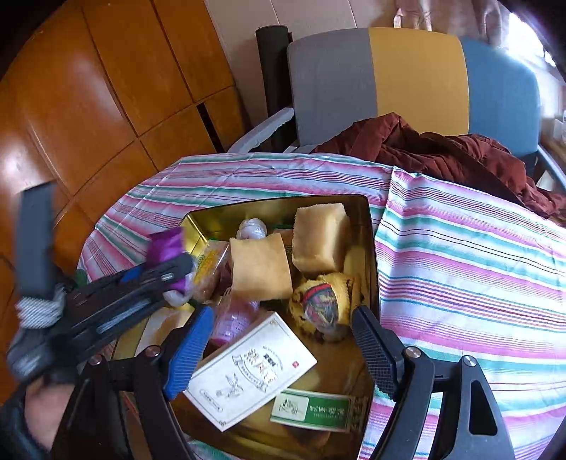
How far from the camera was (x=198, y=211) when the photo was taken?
32.3cm

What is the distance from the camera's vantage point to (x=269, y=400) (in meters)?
0.144

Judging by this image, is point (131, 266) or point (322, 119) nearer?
point (131, 266)

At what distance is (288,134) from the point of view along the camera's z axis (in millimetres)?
961

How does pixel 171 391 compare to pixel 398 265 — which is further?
pixel 398 265

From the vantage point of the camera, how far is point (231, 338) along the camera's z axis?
18.7 centimetres

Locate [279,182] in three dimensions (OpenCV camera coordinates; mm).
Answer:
(-5, -124, 402)

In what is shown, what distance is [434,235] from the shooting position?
0.771ft

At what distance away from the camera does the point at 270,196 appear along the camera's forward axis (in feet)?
1.251

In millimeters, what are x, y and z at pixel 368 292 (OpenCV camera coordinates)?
(78, 40, 183)

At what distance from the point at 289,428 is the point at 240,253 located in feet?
0.576

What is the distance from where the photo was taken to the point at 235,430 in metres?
0.152

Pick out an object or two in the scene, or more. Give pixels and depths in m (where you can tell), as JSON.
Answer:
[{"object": "dark red garment", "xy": [442, 148], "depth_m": 0.351}, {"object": "gold tin", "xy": [367, 240]}, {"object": "white box", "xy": [249, 371], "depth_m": 0.136}, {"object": "chair", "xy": [417, 74]}, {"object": "cloth", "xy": [470, 261]}]

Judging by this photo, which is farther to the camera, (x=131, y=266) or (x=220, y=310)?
(x=131, y=266)

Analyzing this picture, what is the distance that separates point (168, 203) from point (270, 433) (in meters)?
0.537

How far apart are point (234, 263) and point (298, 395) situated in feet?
0.414

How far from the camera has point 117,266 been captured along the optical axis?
1.287 ft

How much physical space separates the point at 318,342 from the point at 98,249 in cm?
66.9
